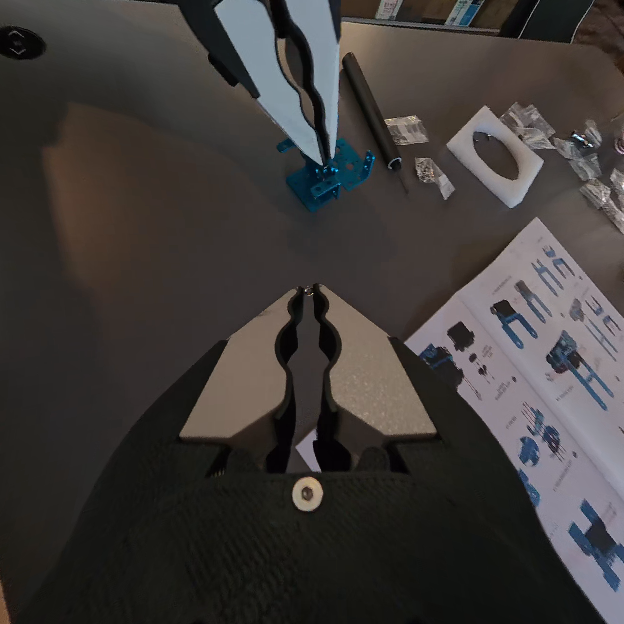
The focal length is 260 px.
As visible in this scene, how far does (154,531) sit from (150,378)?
14.3cm

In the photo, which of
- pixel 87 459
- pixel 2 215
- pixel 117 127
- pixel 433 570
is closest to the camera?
pixel 433 570

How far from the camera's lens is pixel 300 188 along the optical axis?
236 mm

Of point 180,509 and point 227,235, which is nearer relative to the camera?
point 180,509

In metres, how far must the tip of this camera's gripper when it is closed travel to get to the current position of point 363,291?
0.094

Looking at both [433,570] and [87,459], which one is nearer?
[433,570]

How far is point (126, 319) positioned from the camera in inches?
6.79

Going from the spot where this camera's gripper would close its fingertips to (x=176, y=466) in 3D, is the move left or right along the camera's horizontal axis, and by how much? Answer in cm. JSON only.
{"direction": "left", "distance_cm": 2.9}

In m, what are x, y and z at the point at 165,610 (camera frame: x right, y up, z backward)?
(-0.021, -0.043, -0.038)

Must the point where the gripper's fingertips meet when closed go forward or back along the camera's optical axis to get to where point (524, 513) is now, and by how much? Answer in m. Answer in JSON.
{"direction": "back", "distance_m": 0.102}

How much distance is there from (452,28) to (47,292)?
437.8cm

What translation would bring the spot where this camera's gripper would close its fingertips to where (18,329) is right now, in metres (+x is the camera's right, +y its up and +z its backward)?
(-0.171, -0.023, -0.001)

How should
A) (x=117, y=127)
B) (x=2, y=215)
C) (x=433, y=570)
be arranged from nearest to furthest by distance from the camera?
(x=433, y=570) → (x=2, y=215) → (x=117, y=127)

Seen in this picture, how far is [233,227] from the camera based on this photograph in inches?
8.46

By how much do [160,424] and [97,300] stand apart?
14.9 centimetres

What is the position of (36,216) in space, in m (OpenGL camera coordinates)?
(-0.184, 0.064, -0.175)

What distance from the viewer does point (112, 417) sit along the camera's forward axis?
155 mm

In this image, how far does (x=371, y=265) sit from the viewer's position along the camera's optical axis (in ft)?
0.802

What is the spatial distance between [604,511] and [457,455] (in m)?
0.320

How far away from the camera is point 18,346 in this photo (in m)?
0.152

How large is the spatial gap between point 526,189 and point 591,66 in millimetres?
582

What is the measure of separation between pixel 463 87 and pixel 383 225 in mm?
319

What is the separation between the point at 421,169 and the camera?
29.5cm

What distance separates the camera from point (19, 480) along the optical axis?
0.136 meters

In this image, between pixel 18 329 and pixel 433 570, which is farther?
pixel 18 329

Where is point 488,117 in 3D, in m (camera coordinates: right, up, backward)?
(0.243, 0.269, -0.361)

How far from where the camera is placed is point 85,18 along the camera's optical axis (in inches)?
9.15
